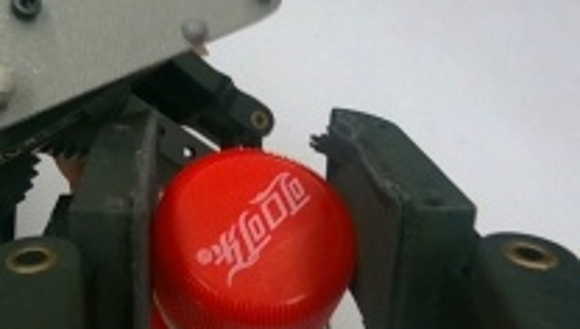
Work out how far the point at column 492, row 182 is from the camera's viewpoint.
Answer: The depth is 14.8 inches.
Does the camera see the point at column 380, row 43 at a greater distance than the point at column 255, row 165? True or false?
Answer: true
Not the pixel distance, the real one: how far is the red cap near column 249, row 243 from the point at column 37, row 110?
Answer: Roughly 1.4 inches.
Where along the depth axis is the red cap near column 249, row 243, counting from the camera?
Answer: Estimated at 3.3 inches.
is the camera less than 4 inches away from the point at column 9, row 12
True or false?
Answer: true
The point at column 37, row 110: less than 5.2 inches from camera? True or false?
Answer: true
